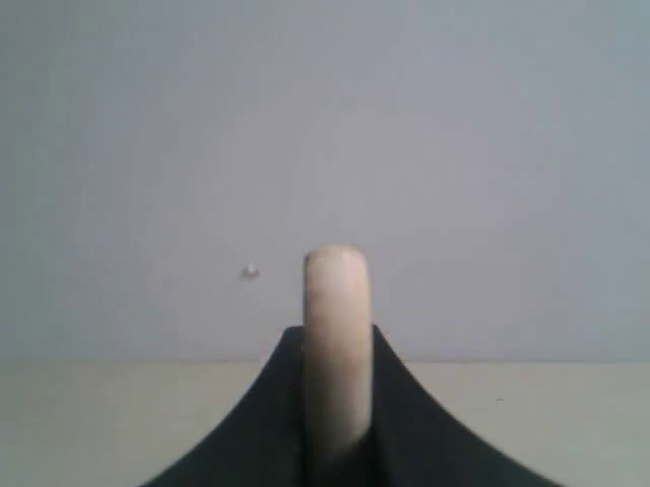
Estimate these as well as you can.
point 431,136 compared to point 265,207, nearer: point 431,136
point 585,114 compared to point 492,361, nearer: point 585,114
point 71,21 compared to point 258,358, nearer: point 71,21
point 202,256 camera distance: 62.9 centimetres
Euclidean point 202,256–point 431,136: 31.9 centimetres
